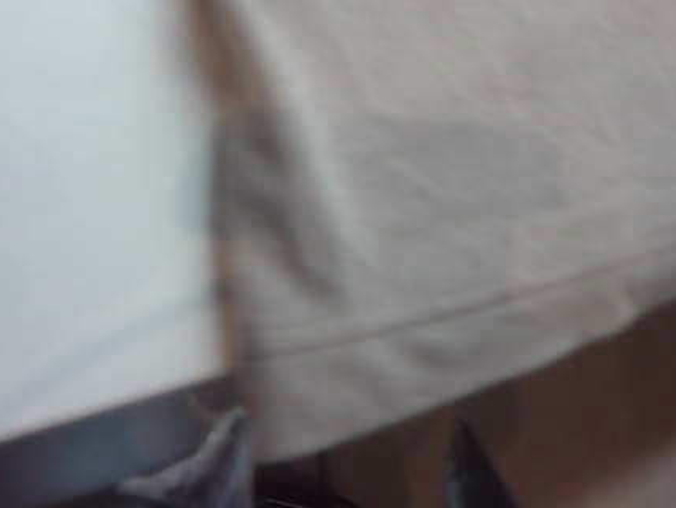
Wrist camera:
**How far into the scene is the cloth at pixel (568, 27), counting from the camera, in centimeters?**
21.5

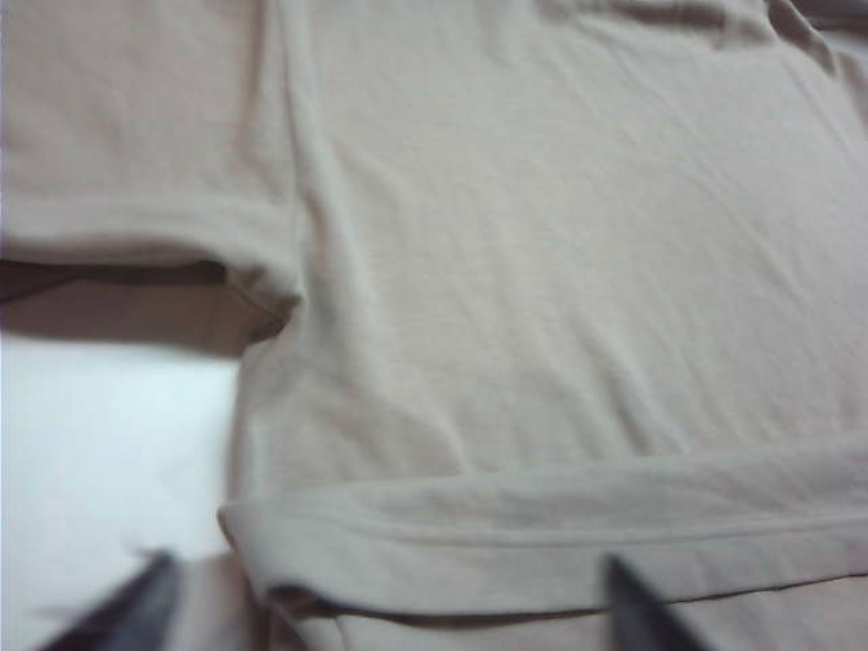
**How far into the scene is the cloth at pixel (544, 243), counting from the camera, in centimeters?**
26.0

